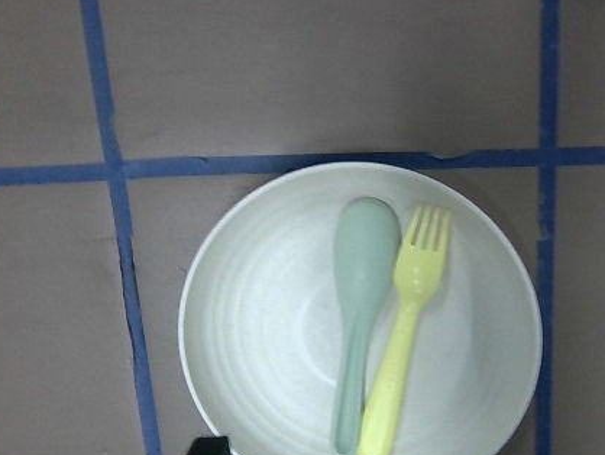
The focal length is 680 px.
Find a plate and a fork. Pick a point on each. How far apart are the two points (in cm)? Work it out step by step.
Plate: pixel (259, 320), depth ≈ 39.3 cm
Fork: pixel (417, 273), depth ≈ 36.8 cm
Offset across the image ≈ 9.4 cm
Depth offset = 39.3 - 36.8 = 2.5 cm
Straight-line distance = √(offset across the image² + depth offset²) = √(9.4² + 2.5²) = 9.7 cm
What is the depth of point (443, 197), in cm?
36.0
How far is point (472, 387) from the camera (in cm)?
40.6
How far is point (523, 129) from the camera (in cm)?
36.6
